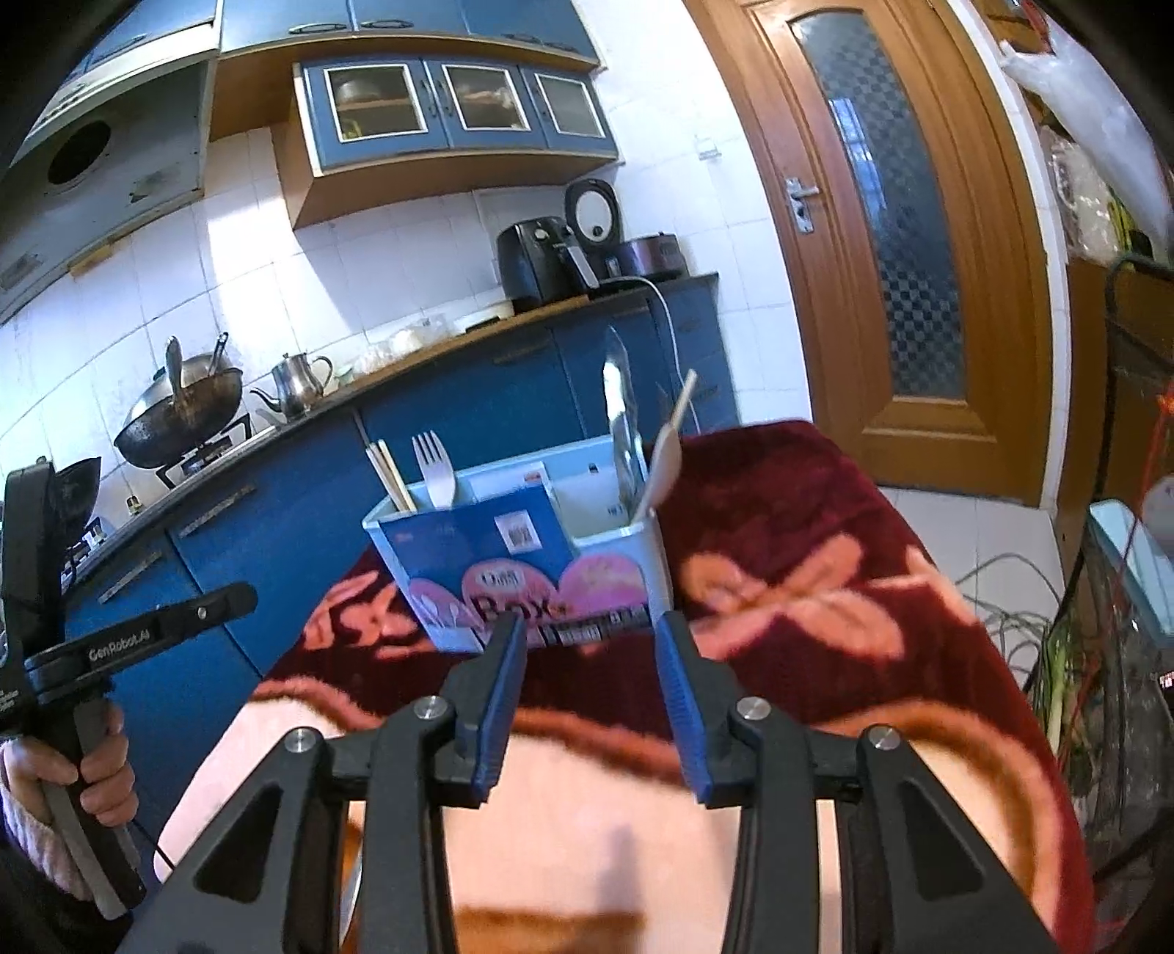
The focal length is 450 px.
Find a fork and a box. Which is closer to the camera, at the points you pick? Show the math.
Fork: at (434, 461), depth ≈ 31.5 cm
Box: at (536, 538), depth ≈ 25.5 cm
Compare the depths: 25.5 < 31.5
Closer to the camera: box
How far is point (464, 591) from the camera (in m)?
0.28
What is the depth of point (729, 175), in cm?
110.7
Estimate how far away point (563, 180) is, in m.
1.42
